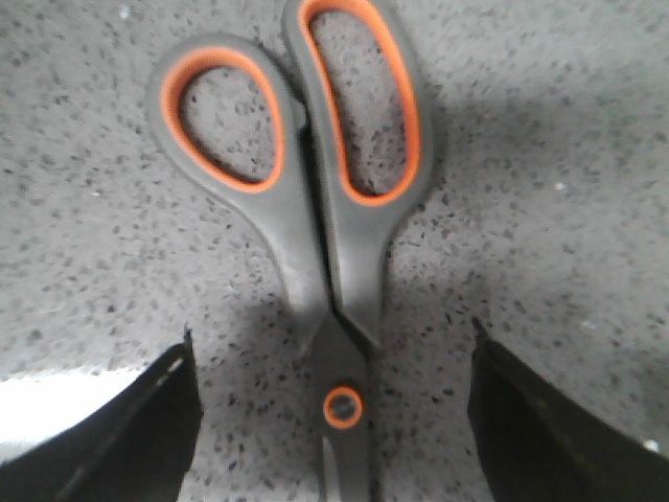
Q1. How much should the hand move in the plane at right angles to the fingers to point right at the scissors? Use a full sentence.
A1. The lateral and vertical move bringing the gripper in line with the scissors is 0.002 m to the left and 0.007 m up.

Q2. How far ahead along the tool axis is the scissors from the TCP? Use a full sentence.
A2. Moving straight along its axis, the tool tip reaches the level of the scissors after 0.034 m.

